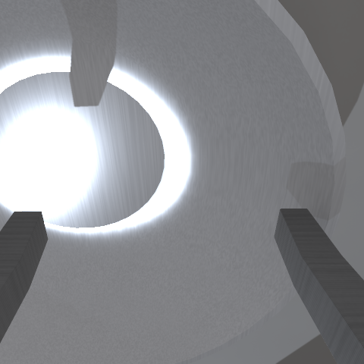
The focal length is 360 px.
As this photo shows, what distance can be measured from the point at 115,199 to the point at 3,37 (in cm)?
7.1

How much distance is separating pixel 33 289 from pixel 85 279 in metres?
0.023

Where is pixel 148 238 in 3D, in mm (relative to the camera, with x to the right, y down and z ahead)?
(-15, 24, 158)

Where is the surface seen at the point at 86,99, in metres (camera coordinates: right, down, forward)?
(-0.033, -0.028, 0.122)

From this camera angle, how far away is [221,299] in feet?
0.473

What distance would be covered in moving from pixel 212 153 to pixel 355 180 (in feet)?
0.225

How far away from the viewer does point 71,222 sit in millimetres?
153

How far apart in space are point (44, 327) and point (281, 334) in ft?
0.470

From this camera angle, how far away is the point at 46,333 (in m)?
0.152

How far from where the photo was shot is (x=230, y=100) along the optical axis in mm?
112

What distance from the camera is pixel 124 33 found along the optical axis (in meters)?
0.105

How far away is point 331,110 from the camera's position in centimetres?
8.5

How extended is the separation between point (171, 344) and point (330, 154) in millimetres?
101

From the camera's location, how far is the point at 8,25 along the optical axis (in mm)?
101

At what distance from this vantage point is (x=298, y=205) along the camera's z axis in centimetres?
11.5

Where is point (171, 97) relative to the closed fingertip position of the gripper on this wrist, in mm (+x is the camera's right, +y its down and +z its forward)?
(3, -41, 18)

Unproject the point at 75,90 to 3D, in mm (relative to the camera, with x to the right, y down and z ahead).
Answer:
(-36, -31, 120)

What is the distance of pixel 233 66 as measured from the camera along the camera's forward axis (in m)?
0.099

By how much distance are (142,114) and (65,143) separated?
31mm
